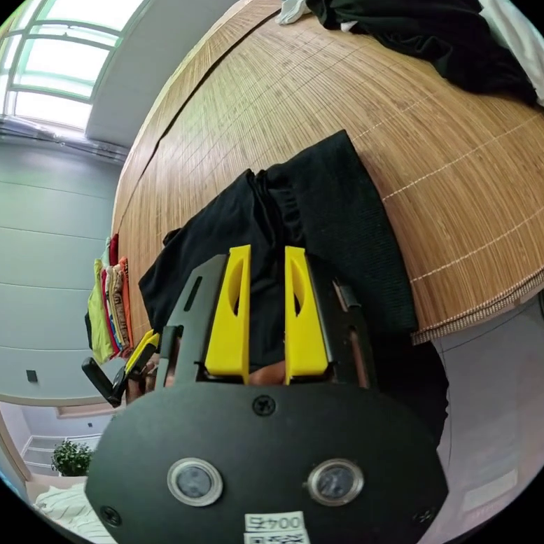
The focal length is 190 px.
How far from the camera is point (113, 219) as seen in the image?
4.904ft

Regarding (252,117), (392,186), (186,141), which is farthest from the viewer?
(186,141)

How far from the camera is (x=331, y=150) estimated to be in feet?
0.53

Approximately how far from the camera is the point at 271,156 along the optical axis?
263mm

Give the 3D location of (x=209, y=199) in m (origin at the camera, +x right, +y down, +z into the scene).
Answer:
(-0.127, -0.145, 0.369)

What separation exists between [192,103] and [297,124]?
0.58 meters

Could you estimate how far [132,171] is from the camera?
110.5cm

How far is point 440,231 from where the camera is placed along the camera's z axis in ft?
0.44

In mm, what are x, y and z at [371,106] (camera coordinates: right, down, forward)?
(123, -197, 165)

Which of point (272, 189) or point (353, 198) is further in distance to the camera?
point (272, 189)

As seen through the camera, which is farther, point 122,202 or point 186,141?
point 122,202

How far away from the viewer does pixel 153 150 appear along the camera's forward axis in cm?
74.7

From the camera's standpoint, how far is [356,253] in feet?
0.50

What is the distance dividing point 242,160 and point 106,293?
3.070 feet

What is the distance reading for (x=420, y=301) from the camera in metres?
0.14

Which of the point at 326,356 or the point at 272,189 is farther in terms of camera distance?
the point at 272,189

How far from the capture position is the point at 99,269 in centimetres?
78.6

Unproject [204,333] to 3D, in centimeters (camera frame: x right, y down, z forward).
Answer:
(-2.6, 2.4, 7.1)

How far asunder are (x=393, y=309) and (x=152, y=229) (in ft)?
2.45

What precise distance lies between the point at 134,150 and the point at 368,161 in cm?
201.4

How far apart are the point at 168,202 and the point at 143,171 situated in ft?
1.91

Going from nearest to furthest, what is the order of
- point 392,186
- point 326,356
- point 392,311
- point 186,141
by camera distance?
point 326,356, point 392,311, point 392,186, point 186,141

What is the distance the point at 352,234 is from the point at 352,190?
0.133ft
